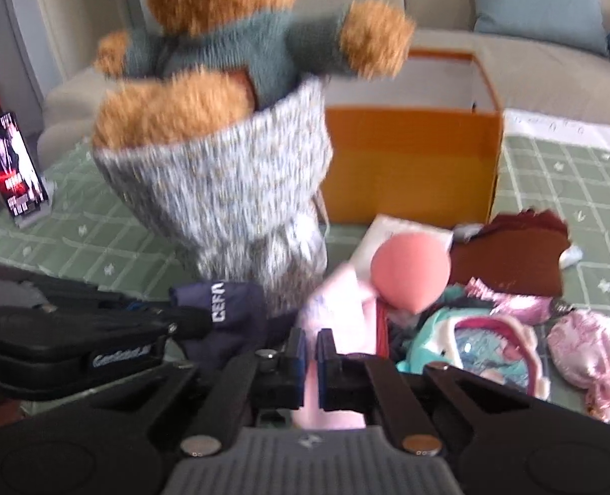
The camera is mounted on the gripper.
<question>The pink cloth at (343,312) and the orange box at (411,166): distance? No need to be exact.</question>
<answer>Around 0.14 m</answer>
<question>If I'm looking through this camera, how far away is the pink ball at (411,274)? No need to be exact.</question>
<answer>Around 0.23 m</answer>
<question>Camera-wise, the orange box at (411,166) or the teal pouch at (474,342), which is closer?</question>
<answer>The teal pouch</answer>
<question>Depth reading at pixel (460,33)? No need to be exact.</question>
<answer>Around 0.86 m</answer>
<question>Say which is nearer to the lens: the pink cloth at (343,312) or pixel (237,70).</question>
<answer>Pixel (237,70)</answer>
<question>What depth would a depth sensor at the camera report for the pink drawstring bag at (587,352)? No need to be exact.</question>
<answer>Around 0.18 m</answer>
